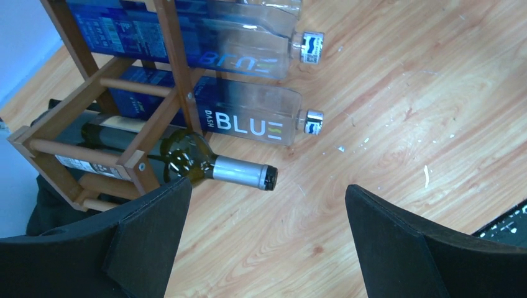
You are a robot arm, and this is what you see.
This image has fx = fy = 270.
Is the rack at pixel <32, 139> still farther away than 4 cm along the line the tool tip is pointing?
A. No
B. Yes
B.
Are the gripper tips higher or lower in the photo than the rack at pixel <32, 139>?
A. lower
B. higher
A.
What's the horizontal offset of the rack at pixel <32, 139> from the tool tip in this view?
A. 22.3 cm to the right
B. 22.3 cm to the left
B.
